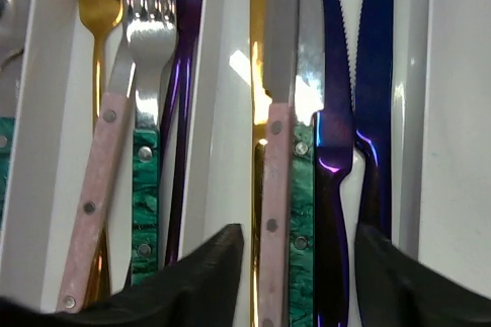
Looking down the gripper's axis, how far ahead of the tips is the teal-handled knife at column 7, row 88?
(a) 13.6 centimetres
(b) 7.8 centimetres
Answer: (b) 7.8 centimetres
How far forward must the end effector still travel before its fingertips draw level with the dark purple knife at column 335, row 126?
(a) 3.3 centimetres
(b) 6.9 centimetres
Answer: (b) 6.9 centimetres
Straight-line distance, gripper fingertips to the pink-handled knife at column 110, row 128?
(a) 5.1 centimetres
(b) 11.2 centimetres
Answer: (b) 11.2 centimetres
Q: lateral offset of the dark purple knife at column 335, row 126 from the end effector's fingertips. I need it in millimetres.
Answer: Right 19 millimetres.
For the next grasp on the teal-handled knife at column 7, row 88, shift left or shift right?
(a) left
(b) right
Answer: (a) left
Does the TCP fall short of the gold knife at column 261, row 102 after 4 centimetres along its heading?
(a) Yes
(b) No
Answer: (a) Yes
